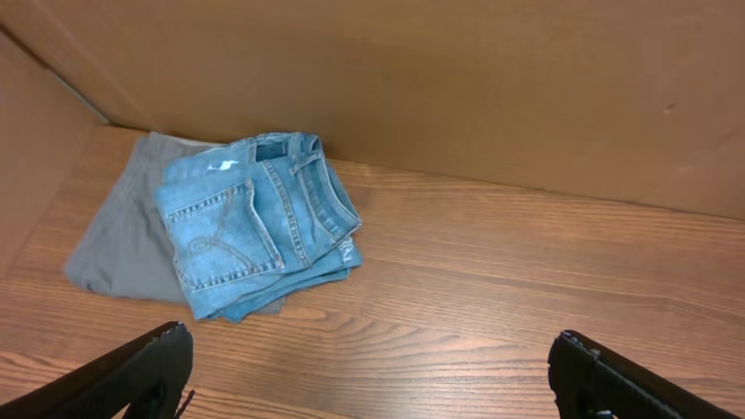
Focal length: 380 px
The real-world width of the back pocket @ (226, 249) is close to 12.2 centimeters.
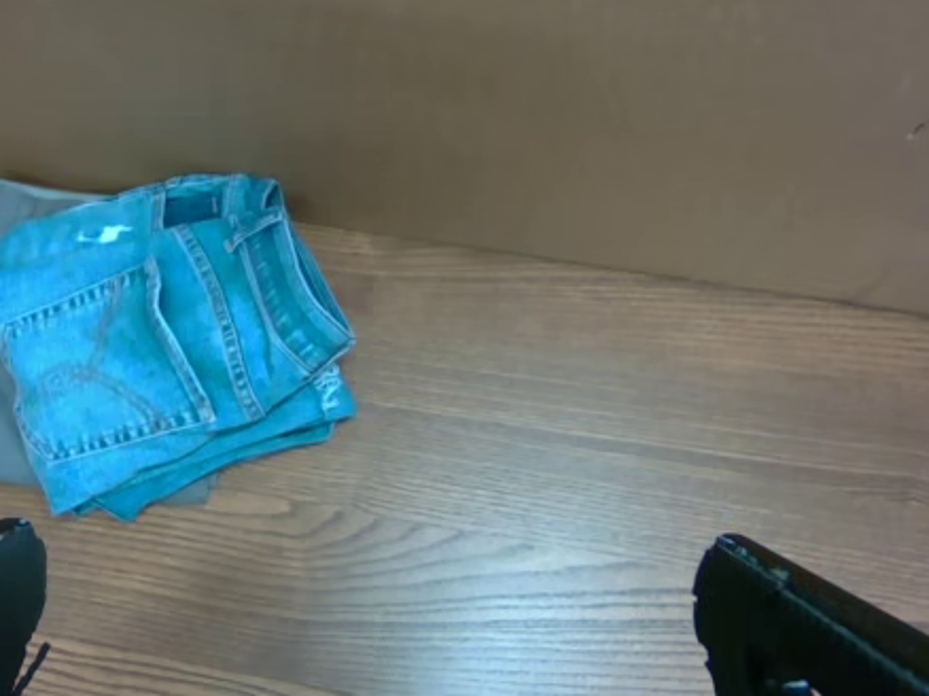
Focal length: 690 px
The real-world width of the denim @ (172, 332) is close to 23.3 centimeters.
